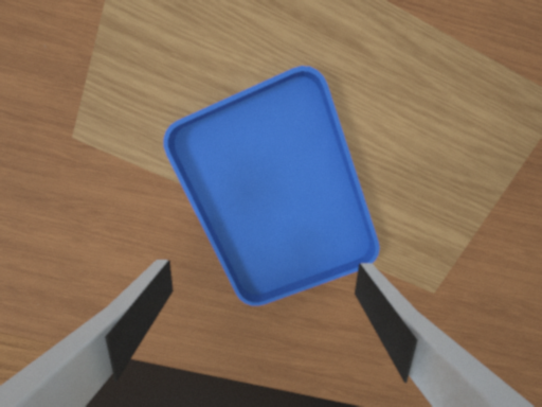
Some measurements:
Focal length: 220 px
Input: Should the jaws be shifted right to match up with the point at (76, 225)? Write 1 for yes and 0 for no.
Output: 0
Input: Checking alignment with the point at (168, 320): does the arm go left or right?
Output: Left for the point at (168, 320).
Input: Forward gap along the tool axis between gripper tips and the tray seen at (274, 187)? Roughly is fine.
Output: Around 7 in forward.
